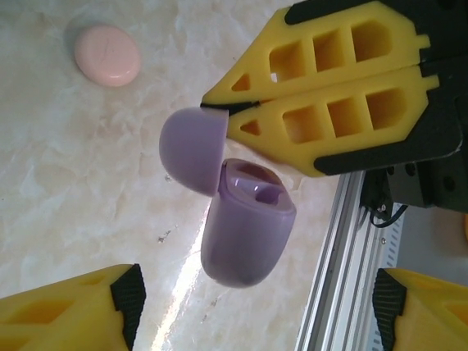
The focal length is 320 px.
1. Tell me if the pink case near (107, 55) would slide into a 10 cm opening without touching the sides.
Yes.
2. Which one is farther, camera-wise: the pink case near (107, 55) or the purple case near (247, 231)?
pink case
